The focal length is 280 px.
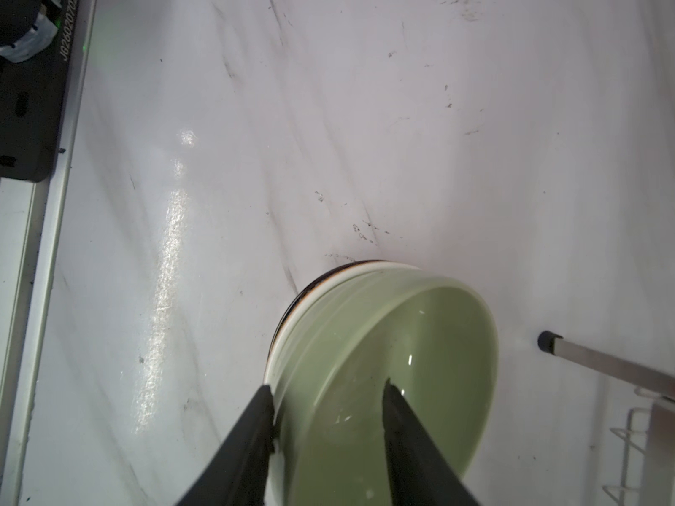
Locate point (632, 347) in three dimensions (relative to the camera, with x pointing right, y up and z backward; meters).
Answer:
(0.247, -0.073, -0.254)

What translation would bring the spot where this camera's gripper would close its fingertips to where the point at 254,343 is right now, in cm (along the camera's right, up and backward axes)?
(-5.5, -1.5, -10.8)

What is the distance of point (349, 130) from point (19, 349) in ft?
0.873

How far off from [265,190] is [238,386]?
13.3 cm

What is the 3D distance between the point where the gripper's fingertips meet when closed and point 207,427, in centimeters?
15.4

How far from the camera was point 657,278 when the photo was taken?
0.837ft

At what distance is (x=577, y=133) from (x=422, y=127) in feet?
0.439

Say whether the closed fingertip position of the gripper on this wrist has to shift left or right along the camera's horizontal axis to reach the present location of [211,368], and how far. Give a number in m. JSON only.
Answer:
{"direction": "left", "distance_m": 0.085}

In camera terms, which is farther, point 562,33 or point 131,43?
point 562,33

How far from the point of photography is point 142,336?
19.3 cm

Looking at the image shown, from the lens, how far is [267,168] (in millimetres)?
201

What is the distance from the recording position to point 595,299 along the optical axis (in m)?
0.247

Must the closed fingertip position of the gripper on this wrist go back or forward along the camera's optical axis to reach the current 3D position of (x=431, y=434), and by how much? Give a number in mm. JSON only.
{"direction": "forward", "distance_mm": 52}

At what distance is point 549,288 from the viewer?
0.240 m

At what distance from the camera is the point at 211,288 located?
0.199 meters

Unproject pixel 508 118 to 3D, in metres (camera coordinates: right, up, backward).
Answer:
(0.137, 0.102, -0.229)

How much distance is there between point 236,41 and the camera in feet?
0.636

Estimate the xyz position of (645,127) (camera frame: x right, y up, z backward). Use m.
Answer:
(0.261, 0.100, -0.248)

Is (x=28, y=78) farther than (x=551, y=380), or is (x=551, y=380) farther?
(x=551, y=380)

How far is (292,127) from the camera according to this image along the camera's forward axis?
0.203 m

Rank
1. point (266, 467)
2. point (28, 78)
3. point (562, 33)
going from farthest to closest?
point (562, 33) > point (28, 78) > point (266, 467)

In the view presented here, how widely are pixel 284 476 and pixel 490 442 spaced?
0.220 m

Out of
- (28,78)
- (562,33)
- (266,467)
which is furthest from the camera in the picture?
(562,33)

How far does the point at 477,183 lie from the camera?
227 mm

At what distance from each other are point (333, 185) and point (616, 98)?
251mm

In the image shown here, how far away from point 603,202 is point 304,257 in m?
0.252
